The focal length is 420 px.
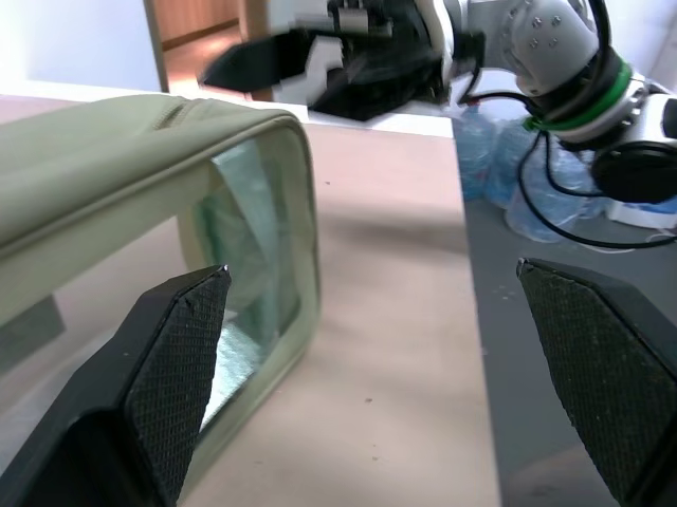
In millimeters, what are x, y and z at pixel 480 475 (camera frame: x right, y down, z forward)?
(69, 108, 202)

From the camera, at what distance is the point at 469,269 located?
34.3cm

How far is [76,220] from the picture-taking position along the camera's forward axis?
0.125 m

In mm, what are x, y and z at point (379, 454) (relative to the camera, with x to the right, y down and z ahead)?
(20, 101, 210)

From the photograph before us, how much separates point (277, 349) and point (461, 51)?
20.9cm

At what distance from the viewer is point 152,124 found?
0.183 metres

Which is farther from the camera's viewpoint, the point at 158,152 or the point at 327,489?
the point at 327,489

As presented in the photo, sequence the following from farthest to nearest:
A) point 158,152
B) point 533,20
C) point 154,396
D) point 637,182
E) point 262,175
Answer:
point 637,182 > point 533,20 > point 262,175 > point 158,152 > point 154,396

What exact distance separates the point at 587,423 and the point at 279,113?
16.7cm

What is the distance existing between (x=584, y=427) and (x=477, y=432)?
0.162 meters

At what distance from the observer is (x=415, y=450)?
0.213 metres

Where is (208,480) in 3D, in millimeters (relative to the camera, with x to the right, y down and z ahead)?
(-63, 108, 197)

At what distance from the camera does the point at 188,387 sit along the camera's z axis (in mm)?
74

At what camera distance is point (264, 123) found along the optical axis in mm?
185

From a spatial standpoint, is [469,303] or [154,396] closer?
[154,396]

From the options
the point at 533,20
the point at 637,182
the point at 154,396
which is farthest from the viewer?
the point at 637,182

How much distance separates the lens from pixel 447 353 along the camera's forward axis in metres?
0.268

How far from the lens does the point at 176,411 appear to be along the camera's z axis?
6.9 cm

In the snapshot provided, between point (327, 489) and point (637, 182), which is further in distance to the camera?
point (637, 182)

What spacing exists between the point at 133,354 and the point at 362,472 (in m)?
0.172

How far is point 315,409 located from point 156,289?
170mm

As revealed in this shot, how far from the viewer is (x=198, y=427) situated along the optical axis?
0.078 metres
